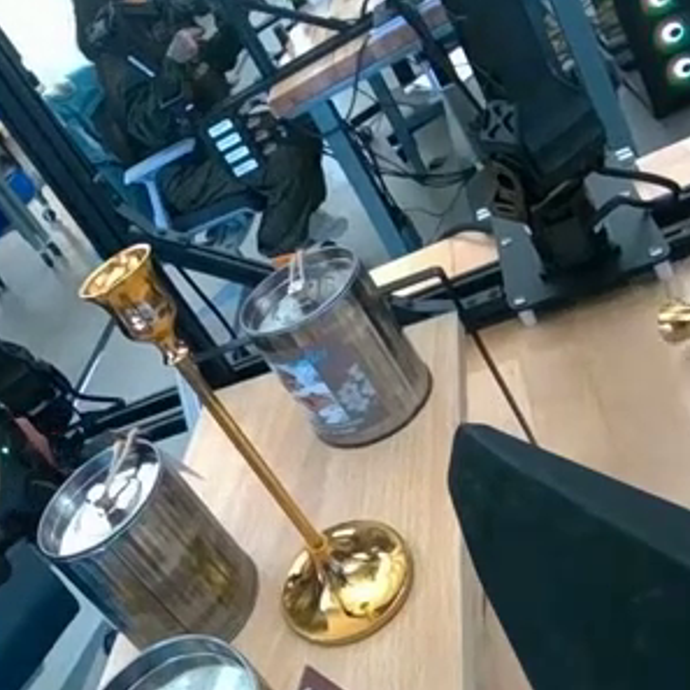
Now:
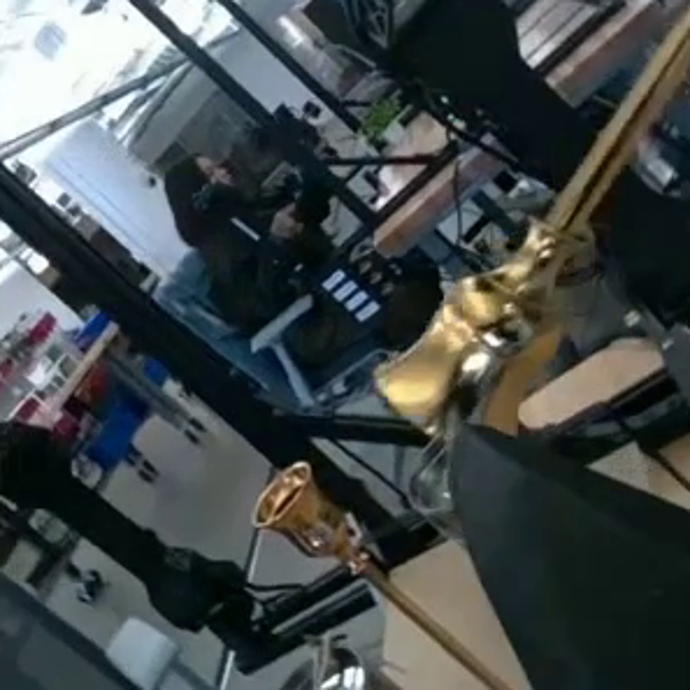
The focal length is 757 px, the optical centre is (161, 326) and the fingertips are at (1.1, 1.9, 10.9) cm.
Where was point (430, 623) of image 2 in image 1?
[234, 423]
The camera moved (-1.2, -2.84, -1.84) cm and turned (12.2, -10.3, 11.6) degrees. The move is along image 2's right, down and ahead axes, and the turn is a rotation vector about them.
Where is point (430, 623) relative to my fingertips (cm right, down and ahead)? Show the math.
Match in image 1: (234, 423)
Lens distortion: small
Without the rotation = (234, 423) rotated by (-12.2, 10.3, -11.6) degrees = (420, 567)
Parallax in y = 567 − 623 = -56 px
Pixels from centre = 567 − 326 = 241 px
Depth = (focal length × move down − pixels from centre × move ahead) / parallax = (757 × (-2.84) − 241 × (-1.84)) / (-56) = (-2149.88 − (-443.44)) / (-56) = -1706.44 / (-56) = 30.5 cm
Right of the camera = (x − centre x) × depth / focal length = (430 − 161) × 30.5 / 757 = 10.8 cm
Down from the camera = (y − centre y) × depth / focal length = (623 − 326) × 30.5 / 757 = 12.0 cm
From the fingertips = (right, down, depth) − fingertips = (10.8, 12.0, 30.5) − (1.1, 1.9, 10.9) = (9.7, 10.1, 19.6) cm
Between the fingers? no
